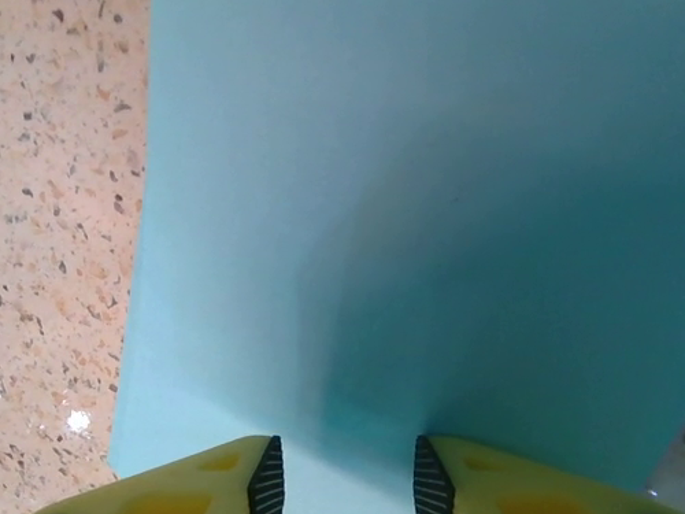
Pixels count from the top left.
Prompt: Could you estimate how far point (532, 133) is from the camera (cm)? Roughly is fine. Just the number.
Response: 7

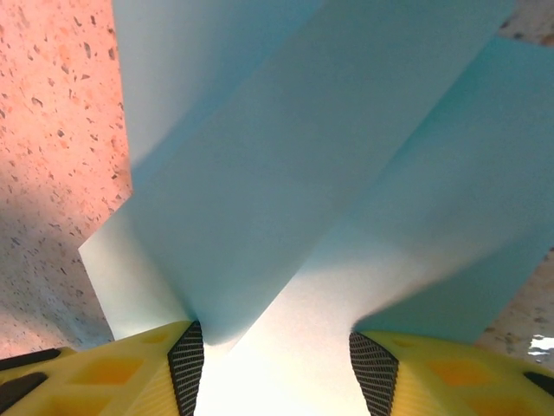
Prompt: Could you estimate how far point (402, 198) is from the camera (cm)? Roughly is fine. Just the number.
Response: 7

